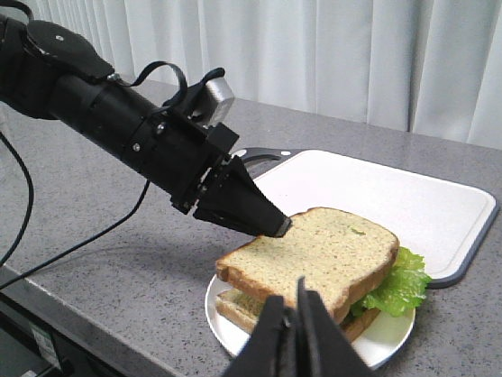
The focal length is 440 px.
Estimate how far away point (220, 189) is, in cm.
36.6
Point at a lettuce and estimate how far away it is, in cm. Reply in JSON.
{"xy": [399, 293], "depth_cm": 36.4}
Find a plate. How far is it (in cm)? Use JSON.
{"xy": [387, 333], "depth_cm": 37.0}
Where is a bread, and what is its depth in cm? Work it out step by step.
Pixel: (343, 252)
Edges: (250, 242), (383, 278)
Size in pixels = sqrt((383 - 250)**2 + (278 - 242)**2) = 138 px
Actual size ~ 12.1 cm
Distance from the camera = focal length * actual size / size in pixels = 440 * 12.1 / 138 = 38.6 cm
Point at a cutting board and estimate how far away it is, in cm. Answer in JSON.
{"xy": [442, 218], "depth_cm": 53.6}
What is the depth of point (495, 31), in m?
0.680
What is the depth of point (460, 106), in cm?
76.5
